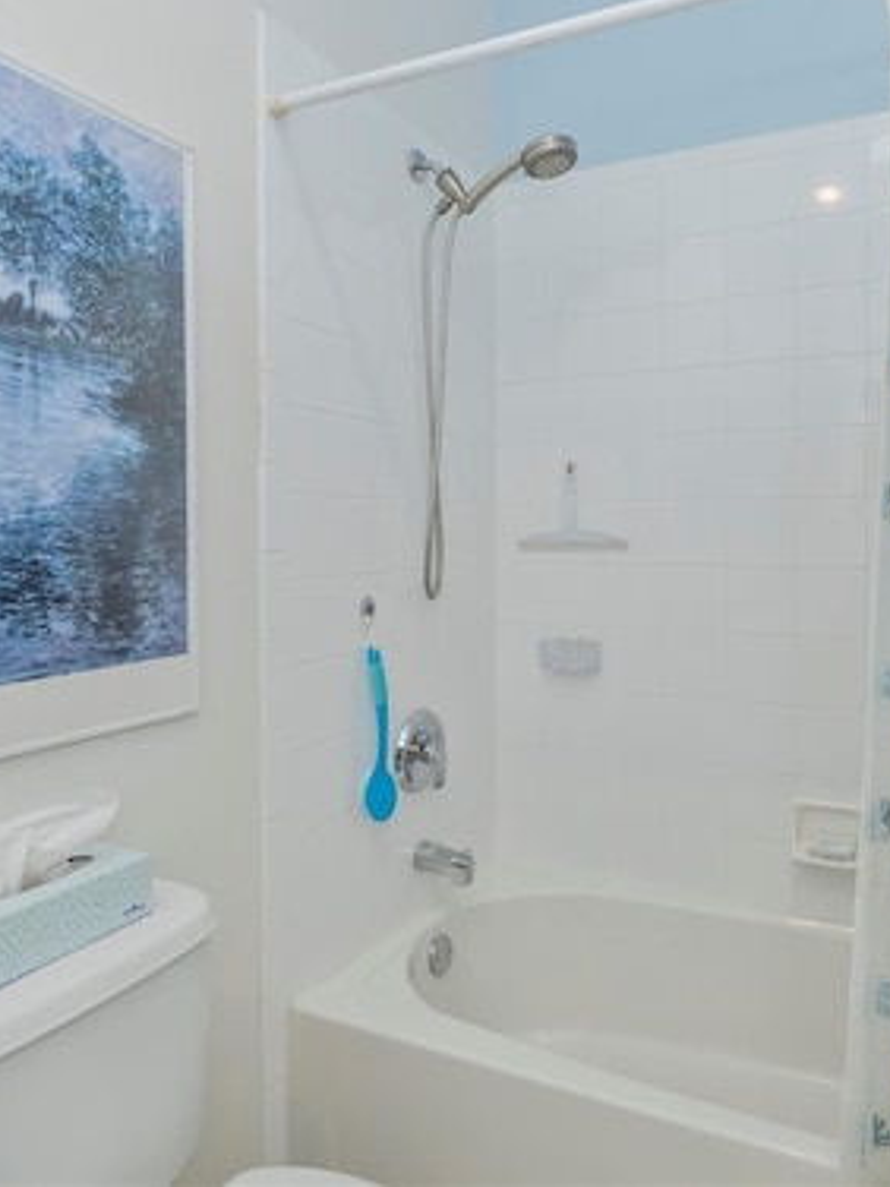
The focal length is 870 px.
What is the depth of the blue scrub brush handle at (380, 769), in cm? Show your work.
Edge pixels: (380, 649), (380, 822)
True size ≈ 31.8 cm
Size in the image = 822 − 649 = 173 px
Distance = focal length × true size ÷ size in the image = 870 × 31.8 ÷ 173 = 159.9 cm
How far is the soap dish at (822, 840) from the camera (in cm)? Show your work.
Edge pixels: (826, 802), (826, 868)
True size ≈ 13.5 cm
Size in the image = 868 − 802 = 66 px
Distance = focal length × true size ÷ size in the image = 870 × 13.5 ÷ 66 = 178.0 cm
